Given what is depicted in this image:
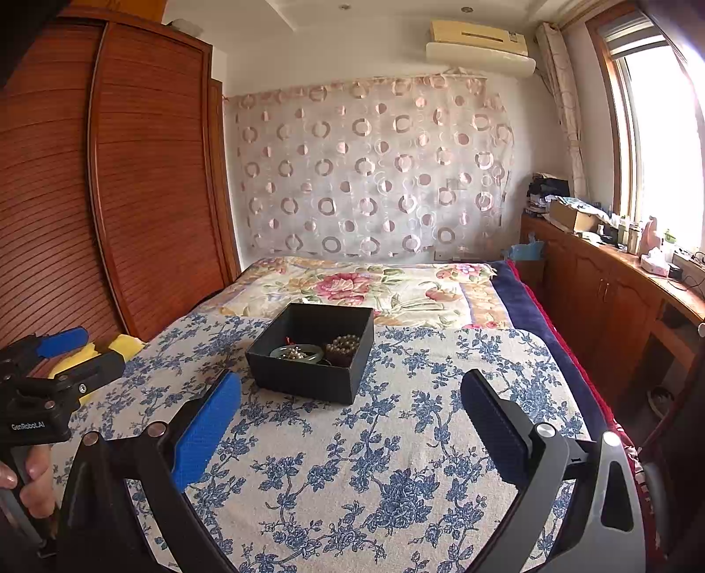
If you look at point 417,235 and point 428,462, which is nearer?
point 428,462

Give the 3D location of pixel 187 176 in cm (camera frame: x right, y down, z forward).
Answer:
(-77.9, -57.2, 103.0)

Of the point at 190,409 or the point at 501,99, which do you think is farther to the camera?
the point at 501,99

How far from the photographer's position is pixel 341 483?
0.201 meters

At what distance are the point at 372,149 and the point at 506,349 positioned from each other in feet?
6.380

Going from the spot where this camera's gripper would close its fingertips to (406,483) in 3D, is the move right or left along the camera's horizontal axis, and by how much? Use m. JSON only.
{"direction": "right", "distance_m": 0.048}

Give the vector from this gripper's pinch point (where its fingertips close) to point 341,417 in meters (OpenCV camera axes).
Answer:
(-0.012, 0.094, 0.145)

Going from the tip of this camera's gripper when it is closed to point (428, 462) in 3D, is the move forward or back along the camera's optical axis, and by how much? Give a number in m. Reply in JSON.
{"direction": "forward", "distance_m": 0.084}

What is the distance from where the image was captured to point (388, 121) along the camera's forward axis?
1.747 metres

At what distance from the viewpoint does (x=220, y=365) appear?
0.362 metres

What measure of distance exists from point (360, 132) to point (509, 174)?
1.225m

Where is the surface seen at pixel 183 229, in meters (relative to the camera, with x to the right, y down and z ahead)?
(-0.777, -0.311, 1.055)

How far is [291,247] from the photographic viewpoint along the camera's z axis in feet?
7.586

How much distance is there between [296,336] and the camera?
0.403 metres

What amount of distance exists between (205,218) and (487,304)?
140.1cm

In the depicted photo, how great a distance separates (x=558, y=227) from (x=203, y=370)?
1936 mm

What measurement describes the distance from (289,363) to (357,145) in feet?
6.615

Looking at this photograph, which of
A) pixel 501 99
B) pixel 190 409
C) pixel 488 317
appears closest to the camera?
pixel 190 409

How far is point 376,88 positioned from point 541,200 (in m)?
1.524

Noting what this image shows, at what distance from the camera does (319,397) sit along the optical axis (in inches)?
11.64

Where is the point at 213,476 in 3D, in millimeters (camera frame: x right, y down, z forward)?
(-136, 177, 199)

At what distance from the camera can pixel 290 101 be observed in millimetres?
1759

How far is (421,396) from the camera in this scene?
0.961 ft

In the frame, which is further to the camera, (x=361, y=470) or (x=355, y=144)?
(x=355, y=144)

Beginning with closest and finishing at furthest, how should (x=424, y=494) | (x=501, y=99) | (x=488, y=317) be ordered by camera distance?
(x=424, y=494), (x=488, y=317), (x=501, y=99)

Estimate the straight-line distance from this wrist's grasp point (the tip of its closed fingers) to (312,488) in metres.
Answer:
0.154

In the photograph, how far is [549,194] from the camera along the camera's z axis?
152.2 centimetres
